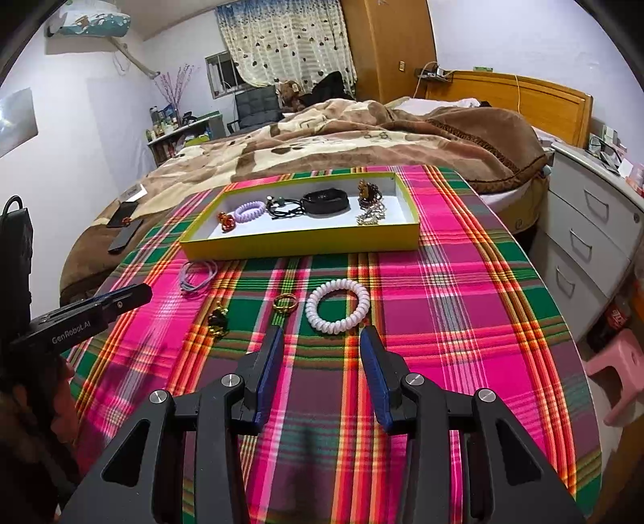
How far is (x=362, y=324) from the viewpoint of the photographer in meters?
0.189

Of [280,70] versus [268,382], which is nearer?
[268,382]

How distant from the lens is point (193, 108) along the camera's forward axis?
6.622 ft

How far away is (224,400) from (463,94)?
1.906 meters

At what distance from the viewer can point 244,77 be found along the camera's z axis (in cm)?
187.7

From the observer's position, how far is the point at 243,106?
2.072m

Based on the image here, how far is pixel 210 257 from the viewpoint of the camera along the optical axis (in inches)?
11.01

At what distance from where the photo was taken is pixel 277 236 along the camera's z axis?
25.0 centimetres

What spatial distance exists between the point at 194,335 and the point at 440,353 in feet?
0.680

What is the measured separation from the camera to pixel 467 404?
0.215 feet

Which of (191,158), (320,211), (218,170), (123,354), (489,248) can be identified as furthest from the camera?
(191,158)

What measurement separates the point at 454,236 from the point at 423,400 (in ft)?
0.783

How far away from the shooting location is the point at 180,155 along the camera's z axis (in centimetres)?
122.9

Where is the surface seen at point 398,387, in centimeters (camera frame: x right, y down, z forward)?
(2.6, 3.9, 7.4)

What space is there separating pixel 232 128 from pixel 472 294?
8.786ft

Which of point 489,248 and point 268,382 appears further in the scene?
point 489,248

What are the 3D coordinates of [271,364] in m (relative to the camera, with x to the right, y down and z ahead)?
(-0.019, 0.037, 0.091)

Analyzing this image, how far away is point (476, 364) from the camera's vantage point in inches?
5.63

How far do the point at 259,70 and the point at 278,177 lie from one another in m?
2.389

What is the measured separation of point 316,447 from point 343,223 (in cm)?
24.6

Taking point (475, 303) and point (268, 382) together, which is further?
point (475, 303)

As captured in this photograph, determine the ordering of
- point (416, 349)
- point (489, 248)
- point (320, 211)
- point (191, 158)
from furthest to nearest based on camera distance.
point (191, 158) → point (320, 211) → point (489, 248) → point (416, 349)

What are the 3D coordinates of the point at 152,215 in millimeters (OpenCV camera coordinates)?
(-532, -175, 642)
